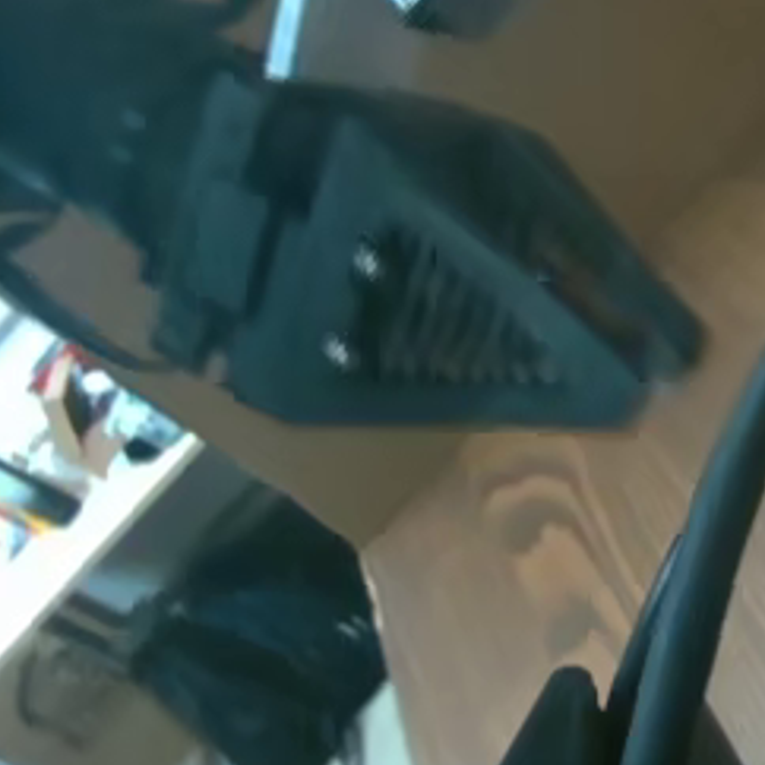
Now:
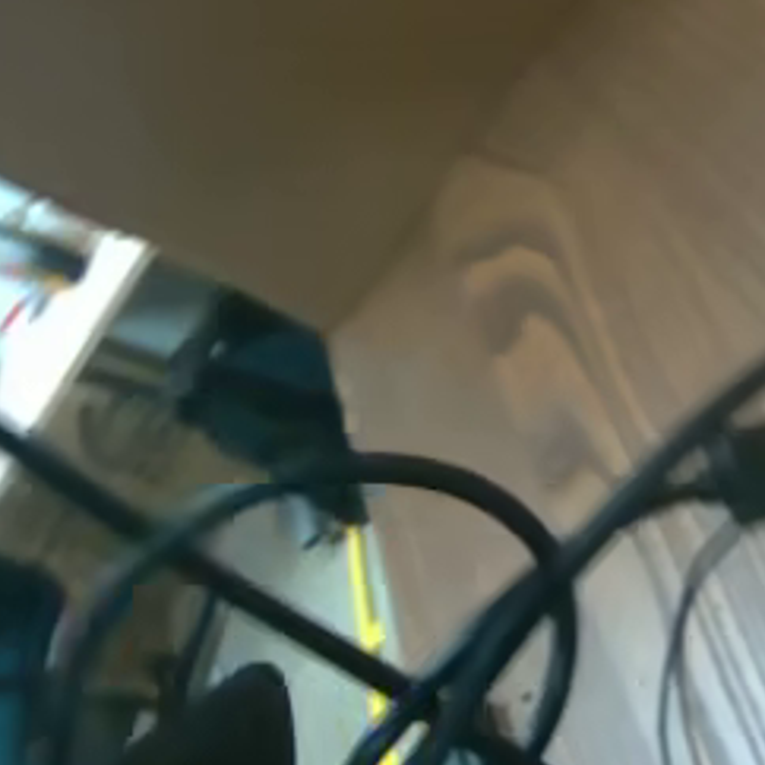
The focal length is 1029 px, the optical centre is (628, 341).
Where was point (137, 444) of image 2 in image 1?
[73, 702]
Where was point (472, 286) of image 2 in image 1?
[497, 505]
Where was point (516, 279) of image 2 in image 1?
[536, 500]
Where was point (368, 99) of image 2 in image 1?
hidden
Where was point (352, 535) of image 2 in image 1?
out of view
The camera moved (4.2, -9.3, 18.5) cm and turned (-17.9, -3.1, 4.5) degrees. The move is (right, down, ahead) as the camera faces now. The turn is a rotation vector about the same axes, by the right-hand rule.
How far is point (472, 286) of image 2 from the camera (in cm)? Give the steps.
Same point in image 1: (497, 505)
Lens distortion: small
Corrected for the turn = (497, 505) rotated by (17.9, 3.1, -4.5) degrees = (554, 189)
Disparity in y = 189 - 286 = -97 px
Pixels from centre = 189 - 341 = -152 px
Depth = (focal length * move down - pixels from centre * move ahead) / disparity = (1029 * (-9.3) - (-152) * 18.5) / (-97) = (-9569.7 - (-2812)) / (-97) = -6757.7 / (-97) = 69.7 cm
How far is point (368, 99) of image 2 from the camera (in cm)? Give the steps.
Same point in image 1: hidden, so can't triangulate
Depth by eye ≈ 72.6 cm
